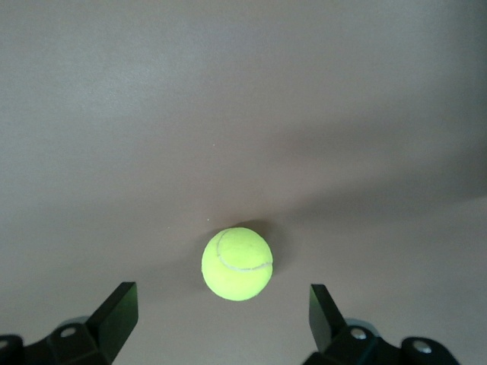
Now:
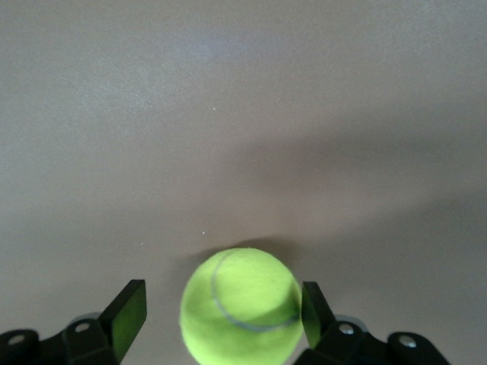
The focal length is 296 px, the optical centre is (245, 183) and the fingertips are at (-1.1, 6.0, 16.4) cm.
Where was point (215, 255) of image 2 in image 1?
[218, 233]
